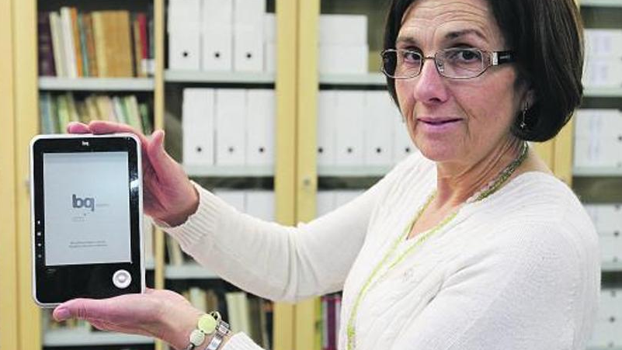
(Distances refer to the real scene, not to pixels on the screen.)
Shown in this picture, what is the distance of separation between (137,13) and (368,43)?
872 millimetres

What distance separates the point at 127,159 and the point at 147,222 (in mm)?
1566

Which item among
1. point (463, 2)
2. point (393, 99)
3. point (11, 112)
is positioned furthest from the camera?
point (11, 112)

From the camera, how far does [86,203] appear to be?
45.1 inches

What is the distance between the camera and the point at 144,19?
269 centimetres

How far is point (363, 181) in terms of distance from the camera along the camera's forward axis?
2847 mm

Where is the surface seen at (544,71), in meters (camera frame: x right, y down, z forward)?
(0.32, -0.14, 0.99)

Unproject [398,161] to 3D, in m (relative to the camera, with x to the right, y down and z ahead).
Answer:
(0.34, -0.05, 2.80)

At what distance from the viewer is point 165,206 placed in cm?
124

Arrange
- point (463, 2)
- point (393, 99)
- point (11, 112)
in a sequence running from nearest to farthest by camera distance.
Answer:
point (463, 2) < point (393, 99) < point (11, 112)

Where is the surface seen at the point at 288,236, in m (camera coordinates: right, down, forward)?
(-0.04, 0.12, 1.40)

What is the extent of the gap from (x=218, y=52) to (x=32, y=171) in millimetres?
1613

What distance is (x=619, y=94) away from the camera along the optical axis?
2858mm

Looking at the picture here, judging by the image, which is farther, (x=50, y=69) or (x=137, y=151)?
(x=50, y=69)

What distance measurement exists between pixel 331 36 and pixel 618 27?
46.9 inches

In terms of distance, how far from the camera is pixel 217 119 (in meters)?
2.68

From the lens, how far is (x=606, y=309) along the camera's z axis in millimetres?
2940

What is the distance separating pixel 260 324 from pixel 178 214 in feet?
5.43

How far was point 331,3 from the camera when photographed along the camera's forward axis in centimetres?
274

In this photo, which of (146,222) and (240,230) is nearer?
(240,230)

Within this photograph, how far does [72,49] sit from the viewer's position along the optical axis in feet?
8.65

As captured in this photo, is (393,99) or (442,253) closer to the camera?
(442,253)

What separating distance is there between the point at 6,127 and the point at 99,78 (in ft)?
1.18
